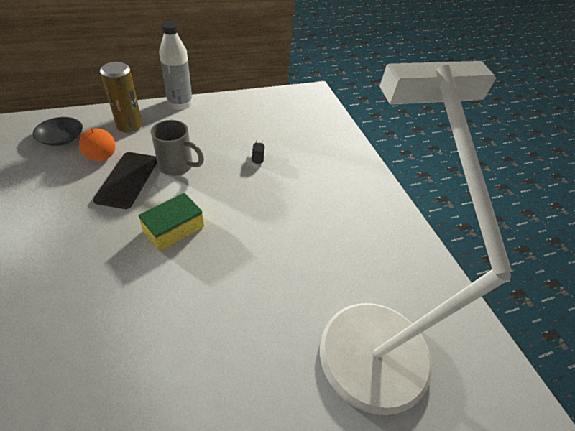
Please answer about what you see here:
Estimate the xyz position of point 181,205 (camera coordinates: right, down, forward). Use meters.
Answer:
(-0.175, -0.016, 0.646)

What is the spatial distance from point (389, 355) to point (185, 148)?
1.607 ft

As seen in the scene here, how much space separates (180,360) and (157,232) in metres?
0.197

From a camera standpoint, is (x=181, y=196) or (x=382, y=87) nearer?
(x=382, y=87)

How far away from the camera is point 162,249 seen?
63.1 cm

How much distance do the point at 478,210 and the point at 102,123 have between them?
31.10 inches

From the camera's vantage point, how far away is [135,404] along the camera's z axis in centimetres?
47.8

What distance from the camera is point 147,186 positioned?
2.383 feet

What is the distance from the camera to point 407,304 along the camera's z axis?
23.71 inches

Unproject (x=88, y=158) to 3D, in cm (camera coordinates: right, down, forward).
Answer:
(-37.7, -10.8, 74.2)

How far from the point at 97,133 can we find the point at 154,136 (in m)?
0.120

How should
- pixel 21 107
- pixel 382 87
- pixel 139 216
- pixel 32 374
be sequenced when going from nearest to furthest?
pixel 382 87
pixel 32 374
pixel 139 216
pixel 21 107

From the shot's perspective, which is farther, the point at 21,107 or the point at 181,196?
the point at 21,107

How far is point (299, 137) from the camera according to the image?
2.829 ft

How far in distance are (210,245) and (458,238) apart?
1452mm

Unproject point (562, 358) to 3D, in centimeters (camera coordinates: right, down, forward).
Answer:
(100.2, 52.0, 143.1)

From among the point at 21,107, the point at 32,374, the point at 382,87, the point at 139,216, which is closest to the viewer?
the point at 382,87

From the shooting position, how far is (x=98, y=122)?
0.841m

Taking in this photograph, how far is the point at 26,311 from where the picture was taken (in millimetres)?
547

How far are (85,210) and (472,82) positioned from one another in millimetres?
619

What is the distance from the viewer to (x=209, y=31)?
1.144 metres

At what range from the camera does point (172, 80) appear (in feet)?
2.758
